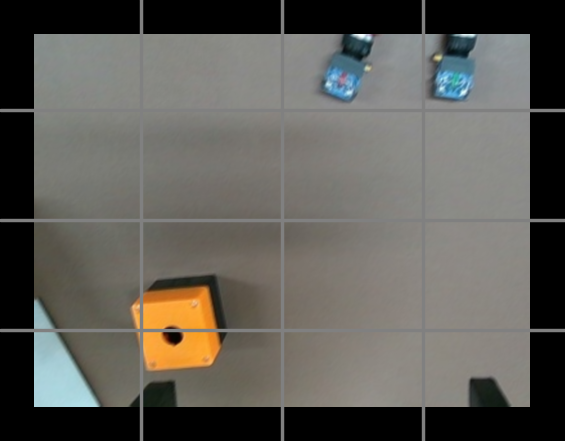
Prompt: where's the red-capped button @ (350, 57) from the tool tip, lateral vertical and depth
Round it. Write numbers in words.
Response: Right: one centimetre, up: seventeen centimetres, forward: thirty-three centimetres

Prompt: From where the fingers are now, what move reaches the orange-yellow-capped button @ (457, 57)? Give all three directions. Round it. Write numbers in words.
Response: Right: eleven centimetres, up: seventeen centimetres, forward: thirty-three centimetres

